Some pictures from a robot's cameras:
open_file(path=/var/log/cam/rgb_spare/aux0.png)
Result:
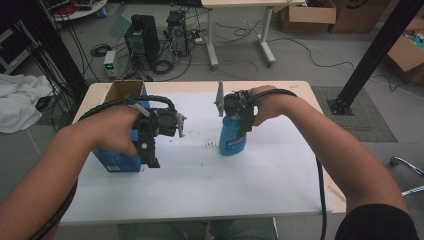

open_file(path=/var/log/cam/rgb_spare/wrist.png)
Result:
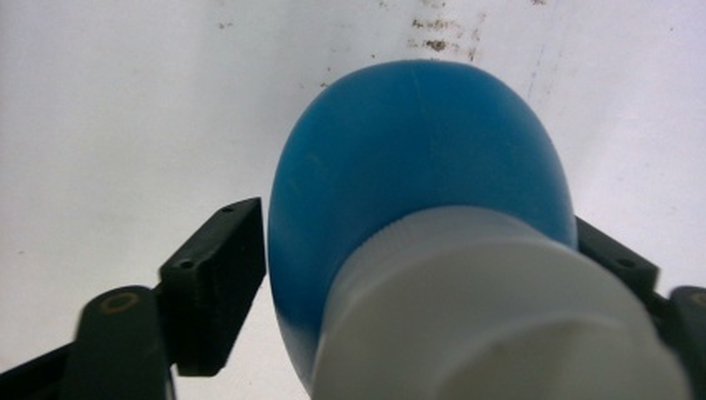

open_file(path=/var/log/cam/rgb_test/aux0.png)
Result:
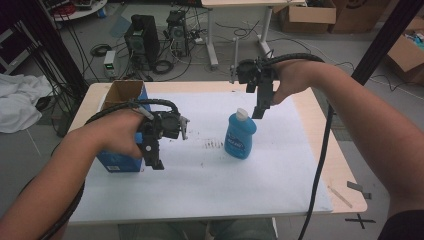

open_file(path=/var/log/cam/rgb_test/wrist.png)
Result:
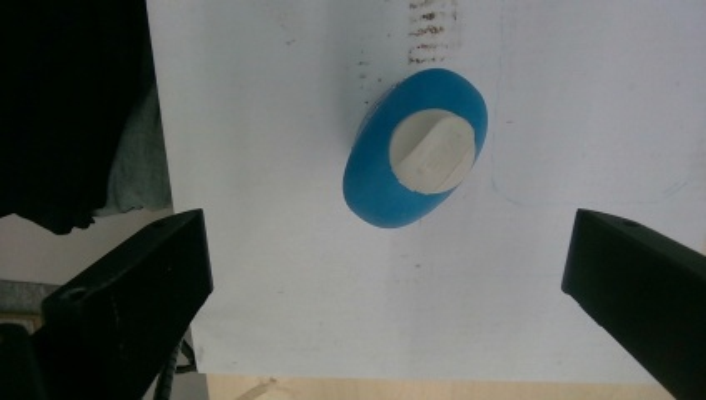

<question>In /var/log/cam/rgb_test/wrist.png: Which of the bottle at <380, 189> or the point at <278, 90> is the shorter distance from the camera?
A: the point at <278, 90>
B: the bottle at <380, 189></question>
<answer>B: the bottle at <380, 189></answer>
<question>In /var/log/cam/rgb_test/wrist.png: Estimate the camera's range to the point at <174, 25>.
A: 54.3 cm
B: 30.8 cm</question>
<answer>B: 30.8 cm</answer>
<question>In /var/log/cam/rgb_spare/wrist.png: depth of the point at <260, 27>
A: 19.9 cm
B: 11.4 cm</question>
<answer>A: 19.9 cm</answer>
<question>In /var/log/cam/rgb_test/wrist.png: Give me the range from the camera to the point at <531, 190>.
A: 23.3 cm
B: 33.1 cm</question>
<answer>B: 33.1 cm</answer>
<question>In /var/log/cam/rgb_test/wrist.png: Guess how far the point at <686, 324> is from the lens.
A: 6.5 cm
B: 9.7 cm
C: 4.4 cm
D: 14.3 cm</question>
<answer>A: 6.5 cm</answer>
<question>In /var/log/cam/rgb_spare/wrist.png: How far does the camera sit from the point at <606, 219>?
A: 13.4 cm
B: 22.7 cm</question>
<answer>B: 22.7 cm</answer>
